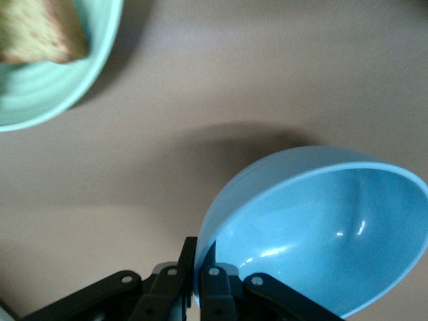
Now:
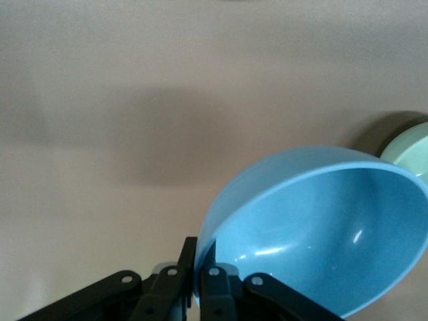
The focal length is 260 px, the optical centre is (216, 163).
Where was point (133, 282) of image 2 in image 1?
on the gripper
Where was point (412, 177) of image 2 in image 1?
moved
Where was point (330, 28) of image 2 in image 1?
out of view
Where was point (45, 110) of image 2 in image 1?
hidden
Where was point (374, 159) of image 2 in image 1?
moved
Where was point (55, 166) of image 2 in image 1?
hidden
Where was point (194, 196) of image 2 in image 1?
[414, 287]
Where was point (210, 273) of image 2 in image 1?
on the gripper
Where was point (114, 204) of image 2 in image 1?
hidden
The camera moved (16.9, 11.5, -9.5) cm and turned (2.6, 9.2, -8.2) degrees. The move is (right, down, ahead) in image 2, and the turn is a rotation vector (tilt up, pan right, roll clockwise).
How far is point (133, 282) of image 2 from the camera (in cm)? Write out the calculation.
Match in image 1: it moves with the camera, so can't triangulate
Depth by eye ≈ 10.8 cm
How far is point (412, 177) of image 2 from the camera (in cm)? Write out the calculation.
Match in image 1: it moved, so can't triangulate
Depth by eye ≈ 12.5 cm
